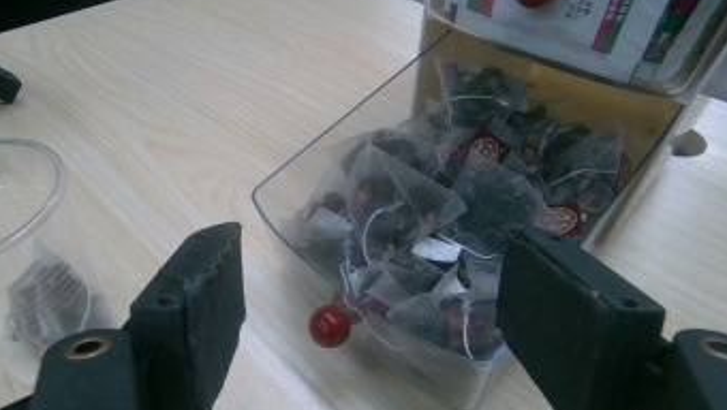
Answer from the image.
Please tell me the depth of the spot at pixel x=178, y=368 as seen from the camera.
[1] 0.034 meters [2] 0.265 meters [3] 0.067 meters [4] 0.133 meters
3
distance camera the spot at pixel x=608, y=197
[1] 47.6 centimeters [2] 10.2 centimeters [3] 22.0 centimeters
3
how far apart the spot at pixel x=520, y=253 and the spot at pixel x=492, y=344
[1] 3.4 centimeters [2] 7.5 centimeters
2
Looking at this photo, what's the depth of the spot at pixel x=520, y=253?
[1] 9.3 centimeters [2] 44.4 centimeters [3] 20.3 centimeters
1
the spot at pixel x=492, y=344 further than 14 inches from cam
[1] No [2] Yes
1
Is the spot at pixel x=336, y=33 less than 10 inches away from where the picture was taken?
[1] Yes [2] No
2
